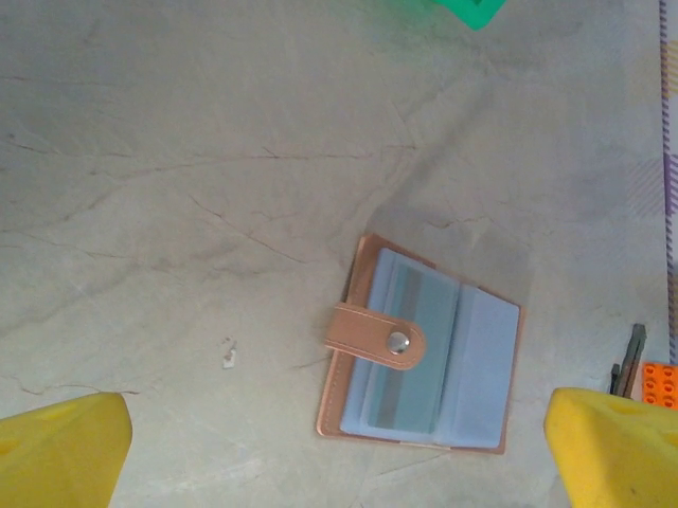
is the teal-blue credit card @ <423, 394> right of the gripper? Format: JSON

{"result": true}

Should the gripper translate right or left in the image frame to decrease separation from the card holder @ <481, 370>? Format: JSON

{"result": "right"}

